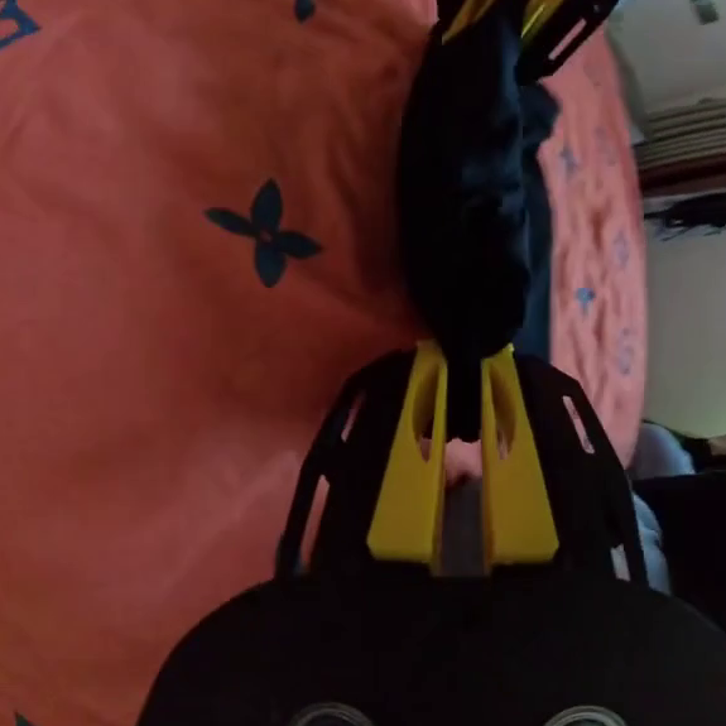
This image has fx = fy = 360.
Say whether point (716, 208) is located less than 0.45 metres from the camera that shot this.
No.
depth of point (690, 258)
About 1.065 metres.
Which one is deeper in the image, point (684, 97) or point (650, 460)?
Point (684, 97).
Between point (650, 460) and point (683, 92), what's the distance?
About 1.752 metres.
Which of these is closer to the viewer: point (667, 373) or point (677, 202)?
Point (677, 202).
